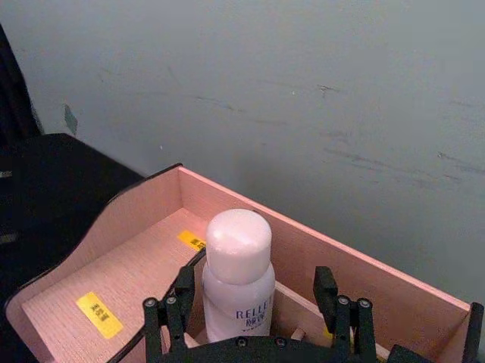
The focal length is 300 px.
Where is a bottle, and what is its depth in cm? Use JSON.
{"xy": [238, 274], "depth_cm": 15.3}
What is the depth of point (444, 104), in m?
0.222
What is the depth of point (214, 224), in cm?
15.9
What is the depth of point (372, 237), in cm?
31.2
